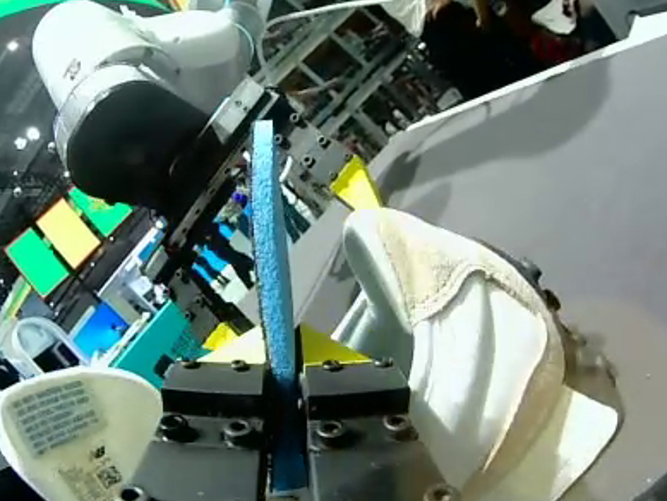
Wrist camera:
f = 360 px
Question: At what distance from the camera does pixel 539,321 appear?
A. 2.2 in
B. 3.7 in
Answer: B.

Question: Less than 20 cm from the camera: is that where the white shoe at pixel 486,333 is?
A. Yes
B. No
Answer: A.

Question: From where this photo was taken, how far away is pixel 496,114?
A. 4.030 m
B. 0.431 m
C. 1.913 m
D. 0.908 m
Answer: B.

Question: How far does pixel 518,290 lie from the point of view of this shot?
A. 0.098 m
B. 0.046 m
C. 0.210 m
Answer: A.

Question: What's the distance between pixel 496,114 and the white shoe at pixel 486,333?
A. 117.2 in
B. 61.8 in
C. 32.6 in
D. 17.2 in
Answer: D.

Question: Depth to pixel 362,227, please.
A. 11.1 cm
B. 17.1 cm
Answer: A.

